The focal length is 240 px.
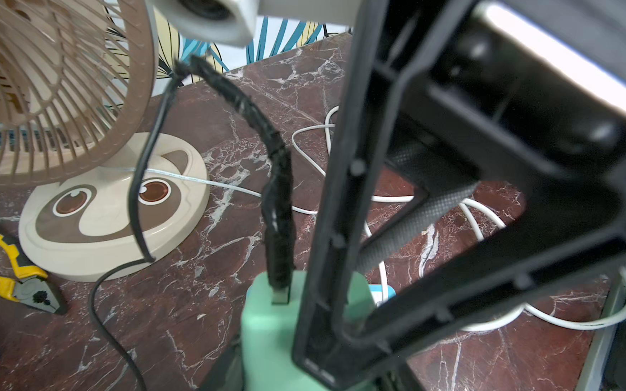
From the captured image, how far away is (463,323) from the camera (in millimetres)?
50

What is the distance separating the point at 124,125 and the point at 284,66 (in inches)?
17.62

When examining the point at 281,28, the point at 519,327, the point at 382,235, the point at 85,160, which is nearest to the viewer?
the point at 382,235

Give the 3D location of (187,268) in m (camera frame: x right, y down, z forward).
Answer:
(-0.152, 0.083, 0.287)

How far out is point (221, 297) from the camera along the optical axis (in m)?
0.273

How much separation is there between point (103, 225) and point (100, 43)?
0.665 ft

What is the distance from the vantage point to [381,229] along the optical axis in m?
0.109

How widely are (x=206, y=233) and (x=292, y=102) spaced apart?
0.303 metres

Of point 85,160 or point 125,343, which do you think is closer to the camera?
point 85,160

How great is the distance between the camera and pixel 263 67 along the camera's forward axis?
0.557 metres

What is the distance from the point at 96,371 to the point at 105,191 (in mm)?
189

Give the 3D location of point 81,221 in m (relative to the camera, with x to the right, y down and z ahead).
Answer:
(-0.274, 0.029, 0.278)

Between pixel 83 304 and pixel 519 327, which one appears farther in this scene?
pixel 519 327

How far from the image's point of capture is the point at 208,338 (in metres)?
0.249

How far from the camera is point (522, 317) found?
286 millimetres

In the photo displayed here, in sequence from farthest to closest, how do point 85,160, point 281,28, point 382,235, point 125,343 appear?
1. point 281,28
2. point 125,343
3. point 85,160
4. point 382,235

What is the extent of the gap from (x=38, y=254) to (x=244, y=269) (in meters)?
0.225

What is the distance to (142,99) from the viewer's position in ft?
0.620

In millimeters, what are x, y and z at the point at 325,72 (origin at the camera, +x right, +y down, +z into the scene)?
(29, -271, 564)

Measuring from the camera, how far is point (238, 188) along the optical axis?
35.5 cm

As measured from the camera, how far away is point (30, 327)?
0.793 feet

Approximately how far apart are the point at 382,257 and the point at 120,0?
0.222 metres

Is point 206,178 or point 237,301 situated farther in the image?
point 206,178
